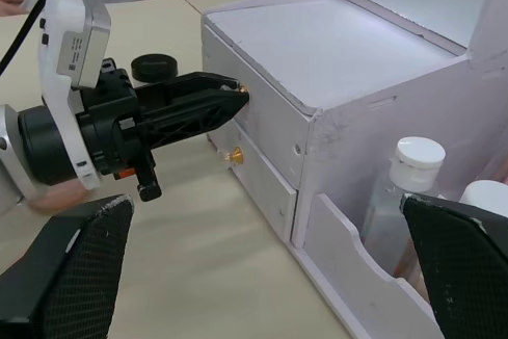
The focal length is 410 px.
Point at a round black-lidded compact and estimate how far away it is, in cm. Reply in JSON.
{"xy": [155, 68], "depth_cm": 44.8}
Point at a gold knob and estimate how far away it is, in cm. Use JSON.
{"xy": [236, 157], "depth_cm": 31.1}
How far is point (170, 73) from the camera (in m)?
0.45
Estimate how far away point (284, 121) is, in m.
0.24
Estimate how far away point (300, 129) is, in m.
0.23
